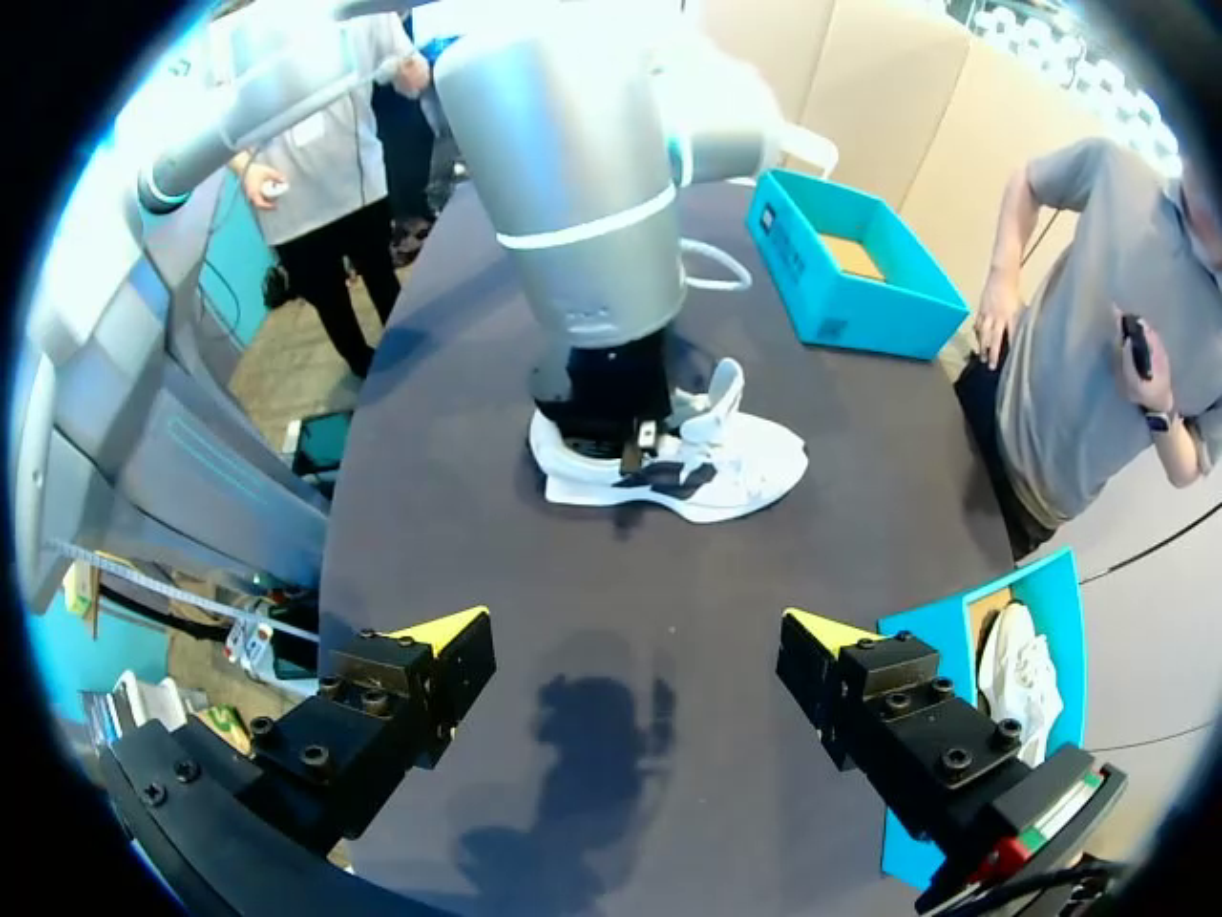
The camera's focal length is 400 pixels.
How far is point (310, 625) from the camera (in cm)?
63.7
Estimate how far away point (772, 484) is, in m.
0.399
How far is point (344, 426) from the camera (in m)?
0.880
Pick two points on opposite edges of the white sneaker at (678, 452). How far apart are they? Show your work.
True size ≈ 25.9 cm
Endpoints: (546, 489), (780, 425)
Size in pixels = √((780 − 546)² + (489 − 425)²) = 243 px
